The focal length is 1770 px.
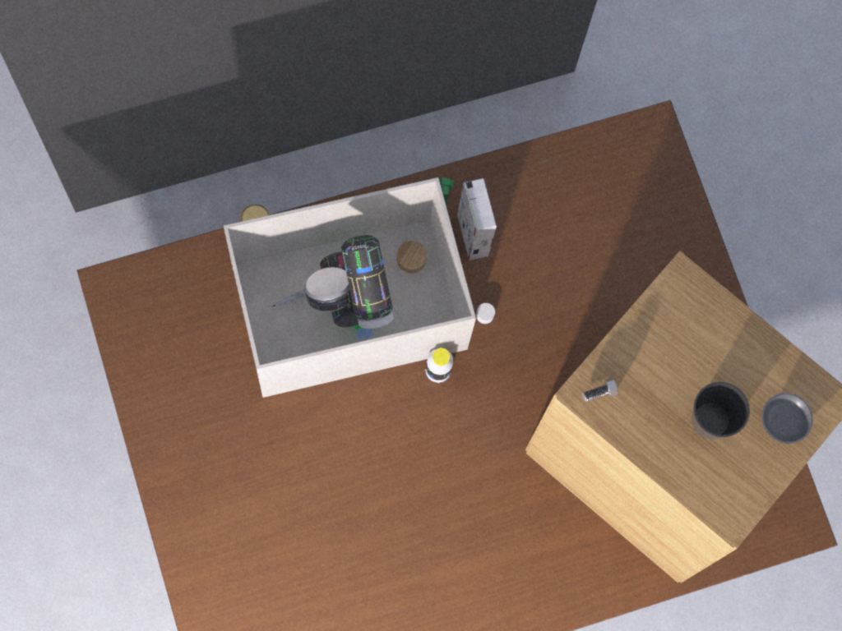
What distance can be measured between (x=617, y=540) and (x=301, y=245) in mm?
779

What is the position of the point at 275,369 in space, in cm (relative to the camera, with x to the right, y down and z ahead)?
(-24.6, 9.1, 299.5)

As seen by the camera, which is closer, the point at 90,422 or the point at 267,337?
the point at 267,337

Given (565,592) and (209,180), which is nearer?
(565,592)

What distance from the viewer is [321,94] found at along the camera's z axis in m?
3.723

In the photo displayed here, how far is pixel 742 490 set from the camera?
8.846ft

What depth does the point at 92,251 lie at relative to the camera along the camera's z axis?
391.1 cm

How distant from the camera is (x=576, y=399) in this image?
272.2cm

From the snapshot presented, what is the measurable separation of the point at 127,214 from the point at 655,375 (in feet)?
5.268

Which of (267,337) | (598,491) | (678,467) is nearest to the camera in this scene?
(678,467)

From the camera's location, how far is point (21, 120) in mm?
3984

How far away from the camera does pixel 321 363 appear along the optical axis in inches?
119.61

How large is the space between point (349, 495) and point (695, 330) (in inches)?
28.90

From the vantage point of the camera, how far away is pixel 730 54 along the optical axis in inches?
161.30

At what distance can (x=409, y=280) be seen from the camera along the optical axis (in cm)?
323.9

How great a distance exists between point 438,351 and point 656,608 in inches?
38.73

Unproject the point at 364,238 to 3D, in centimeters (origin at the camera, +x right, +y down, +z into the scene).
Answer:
(-9.6, -13.1, 301.1)
